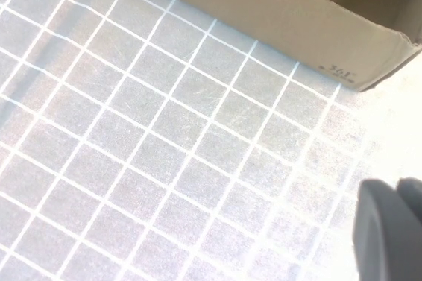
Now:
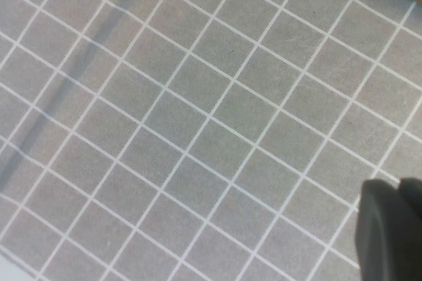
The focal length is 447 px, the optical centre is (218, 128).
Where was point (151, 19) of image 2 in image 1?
[67, 77]
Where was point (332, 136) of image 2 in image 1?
[238, 176]
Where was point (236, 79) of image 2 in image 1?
[150, 129]
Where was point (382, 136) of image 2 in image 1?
[280, 173]
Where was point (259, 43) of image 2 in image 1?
[170, 96]
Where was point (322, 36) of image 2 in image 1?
[225, 88]
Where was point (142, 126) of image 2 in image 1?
[60, 178]
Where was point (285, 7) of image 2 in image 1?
[192, 63]
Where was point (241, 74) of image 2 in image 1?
[155, 124]
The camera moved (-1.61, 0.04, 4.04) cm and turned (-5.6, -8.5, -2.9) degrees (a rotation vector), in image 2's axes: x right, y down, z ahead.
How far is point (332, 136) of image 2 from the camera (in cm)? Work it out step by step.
Same point in image 1: (238, 176)
Lens distortion: small
Without the rotation = (238, 176) rotated by (5.6, 8.5, 2.9) degrees = (304, 135)
Parallax in x = 304 - 332 = -28 px
Pixels from centre = 304 - 218 = 86 px
Depth = (focal length * move right - pixels from centre * move ahead) / parallax = (447 * (-1.61) - 86 * 4.04) / (-28) = (-719.67 - 347.44) / (-28) = -1067.11 / (-28) = 38.1 cm
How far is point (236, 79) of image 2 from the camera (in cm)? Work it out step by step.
Same point in image 1: (150, 129)
Lens distortion: small
Without the rotation = (150, 129) rotated by (5.6, 8.5, 2.9) degrees = (218, 84)
Parallax in x = 218 - 236 = -18 px
Pixels from centre = 218 - 218 = 0 px
Depth = (focal length * move right - pixels from centre * move ahead) / parallax = (447 * (-1.61) - 0 * 4.04) / (-18) = (-719.67 - 0) / (-18) = -719.67 / (-18) = 40.0 cm
